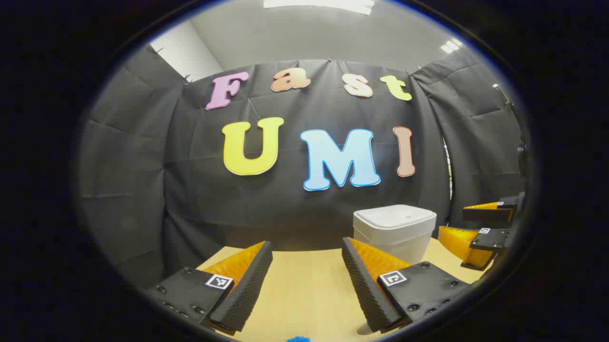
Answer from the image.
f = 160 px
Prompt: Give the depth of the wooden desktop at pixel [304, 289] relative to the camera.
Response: 40.8 cm

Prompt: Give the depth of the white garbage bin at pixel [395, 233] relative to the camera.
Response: 29.1 cm

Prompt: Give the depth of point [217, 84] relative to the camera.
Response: 85.7 cm

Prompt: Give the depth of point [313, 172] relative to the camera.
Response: 78.2 cm

